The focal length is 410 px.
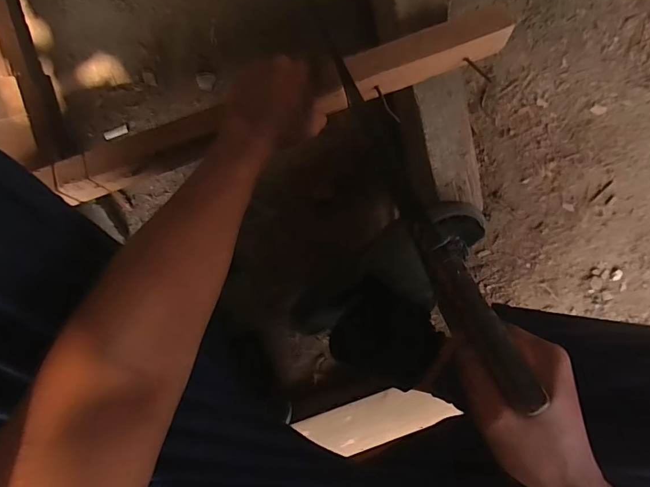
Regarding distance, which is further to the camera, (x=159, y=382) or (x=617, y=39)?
(x=617, y=39)

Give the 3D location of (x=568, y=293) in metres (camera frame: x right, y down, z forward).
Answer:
(0.349, 0.071, 0.595)

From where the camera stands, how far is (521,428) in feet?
0.78

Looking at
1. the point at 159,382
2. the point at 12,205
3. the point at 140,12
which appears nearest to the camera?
the point at 159,382

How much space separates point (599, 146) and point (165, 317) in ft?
2.02

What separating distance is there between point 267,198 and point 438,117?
0.22 metres

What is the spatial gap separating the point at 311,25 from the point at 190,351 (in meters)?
0.46

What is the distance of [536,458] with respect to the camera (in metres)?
0.23

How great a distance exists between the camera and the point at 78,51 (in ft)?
1.68

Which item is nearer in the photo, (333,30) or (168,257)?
(168,257)

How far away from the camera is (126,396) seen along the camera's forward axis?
0.18 m

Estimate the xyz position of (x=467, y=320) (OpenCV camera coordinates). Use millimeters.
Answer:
(93, 51, 272)

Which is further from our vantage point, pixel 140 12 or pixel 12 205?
pixel 140 12

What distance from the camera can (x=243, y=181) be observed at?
0.32 metres

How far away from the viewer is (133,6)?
500 millimetres

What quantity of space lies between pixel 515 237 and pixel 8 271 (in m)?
0.56

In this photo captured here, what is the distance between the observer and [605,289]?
1.963 feet

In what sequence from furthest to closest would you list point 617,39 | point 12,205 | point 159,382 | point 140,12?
point 617,39, point 140,12, point 12,205, point 159,382

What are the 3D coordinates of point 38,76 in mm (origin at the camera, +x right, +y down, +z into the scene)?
(-351, -205, 505)

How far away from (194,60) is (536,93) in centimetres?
45.5

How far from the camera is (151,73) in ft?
1.69

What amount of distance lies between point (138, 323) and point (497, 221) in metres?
0.50

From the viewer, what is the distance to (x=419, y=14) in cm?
43.5
